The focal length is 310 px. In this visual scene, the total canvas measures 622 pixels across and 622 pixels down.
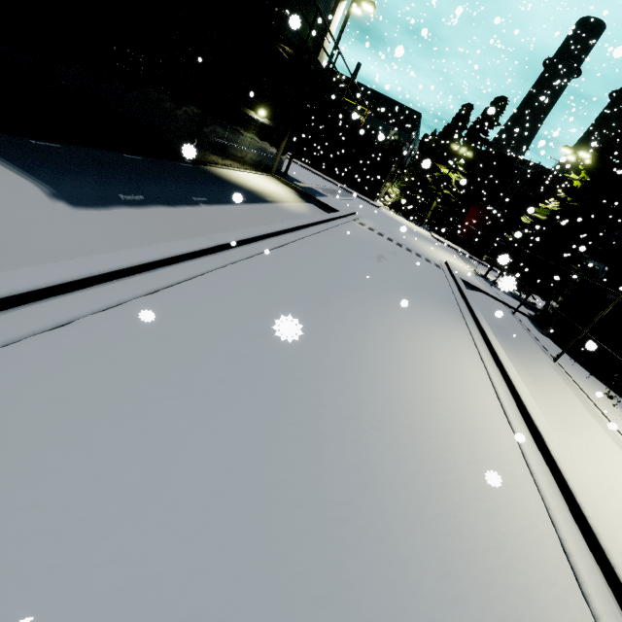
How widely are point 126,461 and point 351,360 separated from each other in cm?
372

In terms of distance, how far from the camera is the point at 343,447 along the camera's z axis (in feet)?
12.3

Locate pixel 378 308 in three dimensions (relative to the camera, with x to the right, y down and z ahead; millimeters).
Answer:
(1834, -66, 8445)

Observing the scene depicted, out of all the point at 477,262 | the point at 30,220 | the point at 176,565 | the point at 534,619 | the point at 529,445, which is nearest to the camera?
the point at 176,565

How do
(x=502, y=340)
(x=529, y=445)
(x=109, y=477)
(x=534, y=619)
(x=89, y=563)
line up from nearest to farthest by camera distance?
1. (x=89, y=563)
2. (x=109, y=477)
3. (x=534, y=619)
4. (x=529, y=445)
5. (x=502, y=340)

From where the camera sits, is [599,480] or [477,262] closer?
[599,480]

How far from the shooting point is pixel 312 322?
6082mm

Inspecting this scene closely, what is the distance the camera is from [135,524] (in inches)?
89.5

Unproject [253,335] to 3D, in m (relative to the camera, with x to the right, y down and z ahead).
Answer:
(-0.90, 0.39, 4.84)

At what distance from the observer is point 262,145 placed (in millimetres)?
17328

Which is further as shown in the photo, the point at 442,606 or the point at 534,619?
the point at 534,619

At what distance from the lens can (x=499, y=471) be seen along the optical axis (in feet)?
15.6

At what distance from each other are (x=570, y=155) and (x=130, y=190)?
2813 centimetres

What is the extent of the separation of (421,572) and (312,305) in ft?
15.4

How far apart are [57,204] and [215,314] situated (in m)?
3.65

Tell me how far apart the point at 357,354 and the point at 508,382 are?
14.8 ft

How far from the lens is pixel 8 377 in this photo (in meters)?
2.72

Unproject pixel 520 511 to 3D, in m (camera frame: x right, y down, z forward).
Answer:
(2.84, 2.72, 4.21)

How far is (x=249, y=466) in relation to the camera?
303 centimetres

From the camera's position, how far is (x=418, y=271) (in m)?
15.5

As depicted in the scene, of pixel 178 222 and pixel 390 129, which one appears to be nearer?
pixel 178 222

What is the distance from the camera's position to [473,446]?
16.4ft

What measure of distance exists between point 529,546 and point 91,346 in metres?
5.60
